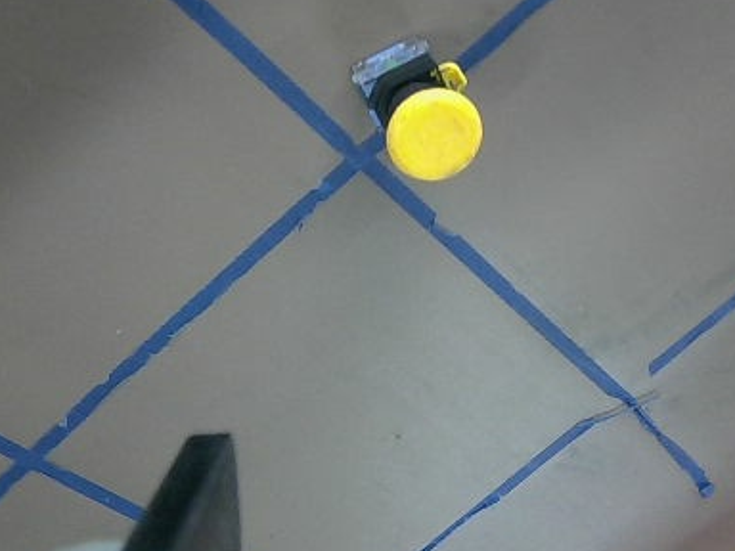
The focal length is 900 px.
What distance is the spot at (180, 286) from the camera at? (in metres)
0.447 m.
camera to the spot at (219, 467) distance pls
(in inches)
5.4 in.
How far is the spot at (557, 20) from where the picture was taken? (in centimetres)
40.7 cm.
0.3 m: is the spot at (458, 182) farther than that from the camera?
Yep.
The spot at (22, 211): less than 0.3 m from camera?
Nope.
